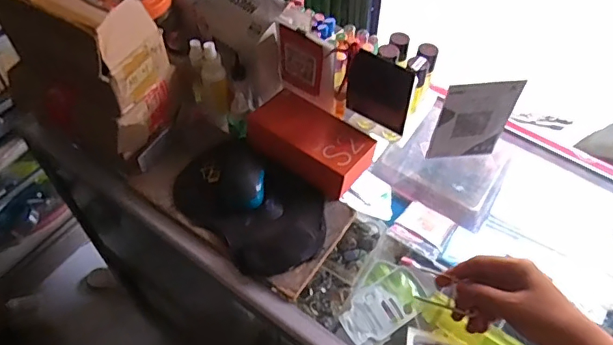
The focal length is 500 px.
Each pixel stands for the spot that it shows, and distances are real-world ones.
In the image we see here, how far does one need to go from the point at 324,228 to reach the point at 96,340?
1.116 metres

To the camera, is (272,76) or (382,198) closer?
(272,76)

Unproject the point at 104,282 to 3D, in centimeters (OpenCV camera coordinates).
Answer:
(-63.3, 34.4, 155.6)

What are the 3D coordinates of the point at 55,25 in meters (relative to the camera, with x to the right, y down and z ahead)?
(-0.291, -0.171, 0.576)

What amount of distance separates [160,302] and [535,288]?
969mm

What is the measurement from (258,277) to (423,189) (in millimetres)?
643

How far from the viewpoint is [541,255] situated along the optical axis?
5.069ft

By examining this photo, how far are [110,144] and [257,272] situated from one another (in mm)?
266

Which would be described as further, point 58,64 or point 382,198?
point 382,198

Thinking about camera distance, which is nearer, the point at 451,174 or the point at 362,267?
the point at 362,267

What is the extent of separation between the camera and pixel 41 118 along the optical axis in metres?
0.750

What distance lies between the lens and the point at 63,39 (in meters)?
0.588

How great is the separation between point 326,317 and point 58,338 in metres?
1.017

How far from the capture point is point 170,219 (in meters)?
0.679

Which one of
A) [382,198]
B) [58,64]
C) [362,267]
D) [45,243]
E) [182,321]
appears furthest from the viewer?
[45,243]

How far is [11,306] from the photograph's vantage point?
1254mm

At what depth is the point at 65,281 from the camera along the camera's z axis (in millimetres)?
1505

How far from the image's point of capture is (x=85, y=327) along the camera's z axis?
1473mm

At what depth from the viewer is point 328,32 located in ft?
2.702

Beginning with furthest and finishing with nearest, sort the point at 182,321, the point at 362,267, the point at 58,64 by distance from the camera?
the point at 182,321, the point at 362,267, the point at 58,64

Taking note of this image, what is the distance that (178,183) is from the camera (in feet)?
2.331

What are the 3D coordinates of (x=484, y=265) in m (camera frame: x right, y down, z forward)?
(0.165, 0.087, 0.460)

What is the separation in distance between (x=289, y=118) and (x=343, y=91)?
8.9cm
